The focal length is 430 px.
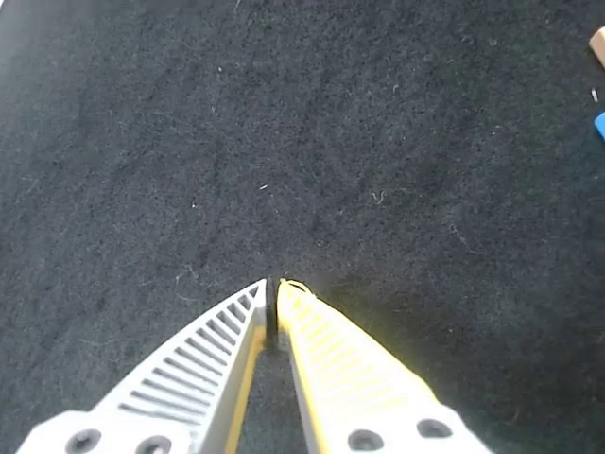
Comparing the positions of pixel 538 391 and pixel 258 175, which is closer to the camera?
pixel 538 391

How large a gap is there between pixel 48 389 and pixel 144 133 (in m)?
0.099

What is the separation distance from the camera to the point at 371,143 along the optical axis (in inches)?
5.75

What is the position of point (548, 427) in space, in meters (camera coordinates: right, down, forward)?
(0.073, 0.059, 0.122)

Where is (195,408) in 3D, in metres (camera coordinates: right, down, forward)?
(-0.018, 0.035, 0.080)

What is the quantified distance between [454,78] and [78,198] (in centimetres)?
14.3

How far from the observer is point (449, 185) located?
0.455ft

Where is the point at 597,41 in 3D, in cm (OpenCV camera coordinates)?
(9.6, -5.6, 13.3)

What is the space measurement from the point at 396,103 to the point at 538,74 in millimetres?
45

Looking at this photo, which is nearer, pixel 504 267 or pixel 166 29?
pixel 504 267

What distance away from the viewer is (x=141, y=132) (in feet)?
0.541

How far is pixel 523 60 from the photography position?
0.462 ft

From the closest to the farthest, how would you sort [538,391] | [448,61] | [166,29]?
[538,391], [448,61], [166,29]

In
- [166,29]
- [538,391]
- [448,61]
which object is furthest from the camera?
[166,29]

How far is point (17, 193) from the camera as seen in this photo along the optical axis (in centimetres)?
17.2

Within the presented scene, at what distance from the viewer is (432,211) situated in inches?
5.45

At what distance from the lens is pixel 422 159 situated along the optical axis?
0.142 m

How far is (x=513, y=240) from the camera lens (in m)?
0.132

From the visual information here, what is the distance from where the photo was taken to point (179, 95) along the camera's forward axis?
16.4 centimetres

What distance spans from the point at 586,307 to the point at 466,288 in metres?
0.033

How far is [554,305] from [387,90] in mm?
86

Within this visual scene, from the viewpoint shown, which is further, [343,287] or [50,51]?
[50,51]
